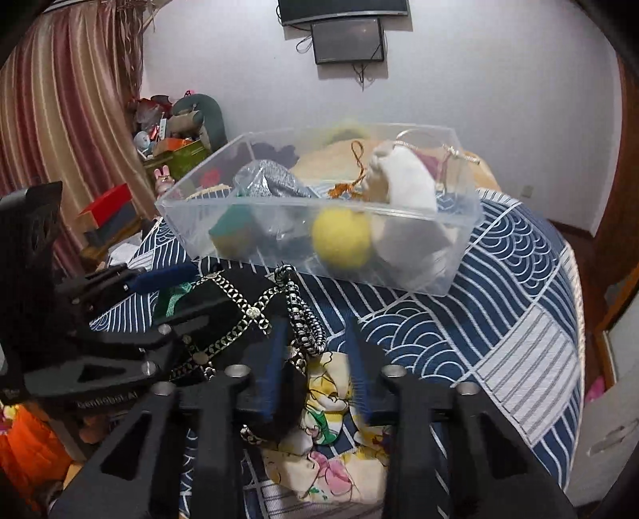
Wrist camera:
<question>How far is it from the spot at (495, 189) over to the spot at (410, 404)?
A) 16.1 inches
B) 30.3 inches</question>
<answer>B) 30.3 inches</answer>
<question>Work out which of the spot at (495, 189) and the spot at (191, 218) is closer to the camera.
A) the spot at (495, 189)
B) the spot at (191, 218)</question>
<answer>B) the spot at (191, 218)</answer>
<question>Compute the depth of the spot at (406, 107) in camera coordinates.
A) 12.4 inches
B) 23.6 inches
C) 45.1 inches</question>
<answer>C) 45.1 inches</answer>
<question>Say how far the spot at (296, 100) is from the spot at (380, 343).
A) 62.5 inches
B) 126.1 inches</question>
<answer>A) 62.5 inches</answer>
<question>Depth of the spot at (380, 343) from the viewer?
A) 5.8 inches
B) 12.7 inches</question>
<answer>A) 5.8 inches</answer>
